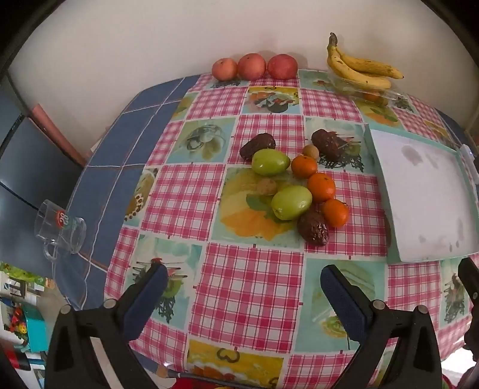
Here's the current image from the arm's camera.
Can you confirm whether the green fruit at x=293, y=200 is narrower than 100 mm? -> Yes
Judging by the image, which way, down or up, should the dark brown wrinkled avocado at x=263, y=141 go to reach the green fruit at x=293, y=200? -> down
